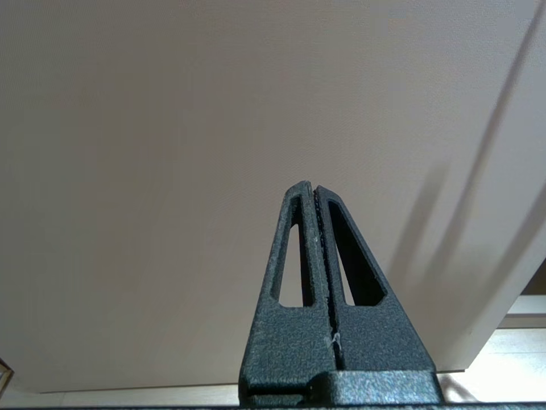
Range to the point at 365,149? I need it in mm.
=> 422 mm
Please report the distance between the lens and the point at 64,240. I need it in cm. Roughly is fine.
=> 51 cm
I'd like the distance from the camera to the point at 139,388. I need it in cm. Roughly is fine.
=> 82 cm
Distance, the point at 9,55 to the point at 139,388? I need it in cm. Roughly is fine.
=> 72 cm
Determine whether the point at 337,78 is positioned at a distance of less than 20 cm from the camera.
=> No
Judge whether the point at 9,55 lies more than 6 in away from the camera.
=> Yes
